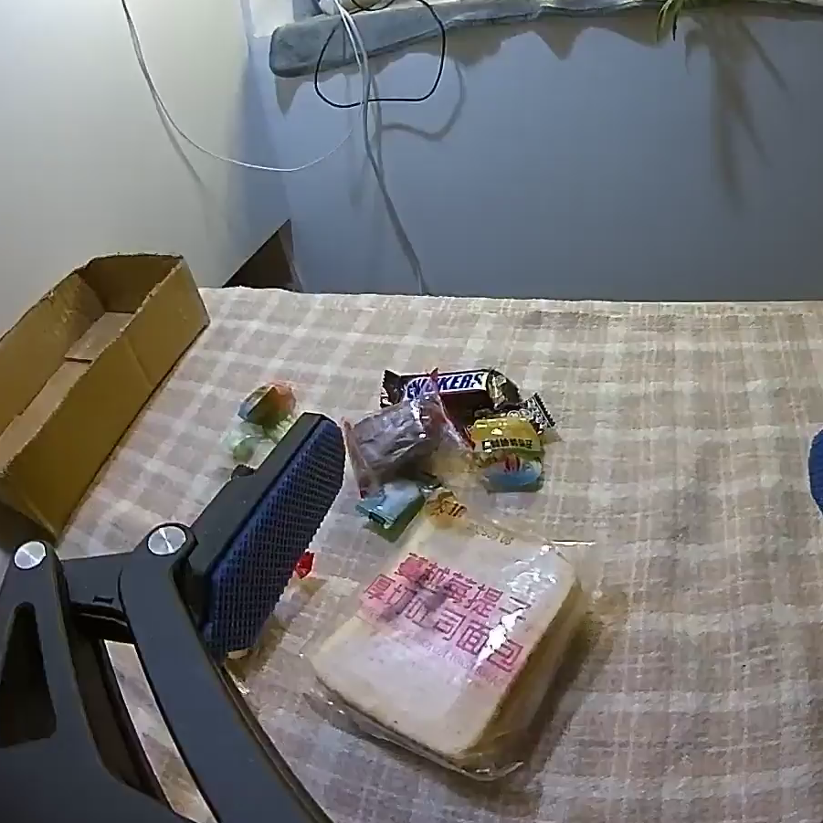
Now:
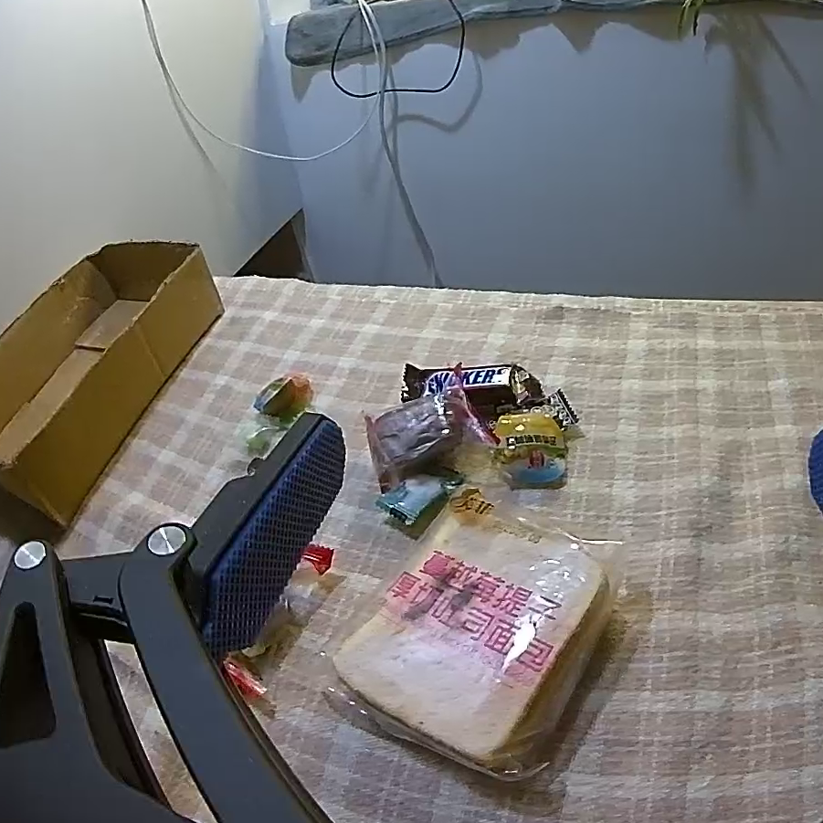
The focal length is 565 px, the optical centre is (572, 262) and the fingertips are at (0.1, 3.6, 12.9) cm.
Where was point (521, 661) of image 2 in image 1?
[492, 662]
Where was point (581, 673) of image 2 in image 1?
[554, 674]
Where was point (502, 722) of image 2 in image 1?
[474, 723]
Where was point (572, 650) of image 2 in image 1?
[544, 651]
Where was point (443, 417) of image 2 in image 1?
[419, 422]
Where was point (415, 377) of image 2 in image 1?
[394, 383]
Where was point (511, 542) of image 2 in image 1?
[486, 544]
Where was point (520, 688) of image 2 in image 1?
[491, 688]
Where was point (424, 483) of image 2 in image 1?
[402, 487]
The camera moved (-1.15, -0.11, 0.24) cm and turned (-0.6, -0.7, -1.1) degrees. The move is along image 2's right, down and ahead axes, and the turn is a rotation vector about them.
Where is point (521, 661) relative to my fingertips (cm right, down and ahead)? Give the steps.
In image 1: (492, 662)
Lens distortion: too large to triangulate
Depth by eye ~ 16.3 cm
Right of the camera ~ -1.8 cm
Down from the camera ~ 14.2 cm
From the fingertips = (right, down, depth) - fingertips = (-1.8, 14.2, 16.3) - (0.1, 3.6, 12.9) = (-1.9, 10.6, 3.4) cm
Between the fingers? no
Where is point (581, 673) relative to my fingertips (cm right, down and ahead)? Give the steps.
In image 1: (554, 674)
Lens distortion: too large to triangulate
Depth by eye ~ 17.8 cm
Right of the camera ~ 0.3 cm
Down from the camera ~ 16.1 cm
From the fingertips = (right, down, depth) - fingertips = (0.3, 16.1, 17.8) - (0.1, 3.6, 12.9) = (0.2, 12.5, 4.9) cm
Between the fingers? no
